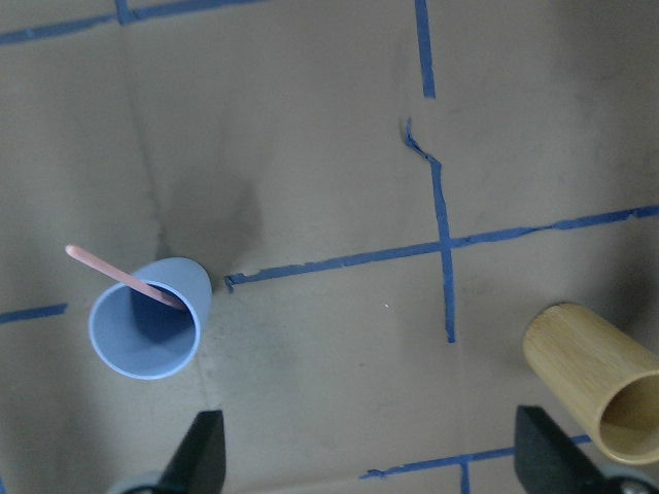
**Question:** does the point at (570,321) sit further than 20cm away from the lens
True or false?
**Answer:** True

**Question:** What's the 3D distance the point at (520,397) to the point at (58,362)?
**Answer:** 46.1cm

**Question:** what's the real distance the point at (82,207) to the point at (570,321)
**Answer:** 44.9cm

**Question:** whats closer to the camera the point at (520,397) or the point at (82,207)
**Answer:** The point at (82,207)

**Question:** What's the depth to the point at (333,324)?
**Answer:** 45.9cm

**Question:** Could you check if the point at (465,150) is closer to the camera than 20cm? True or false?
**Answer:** False

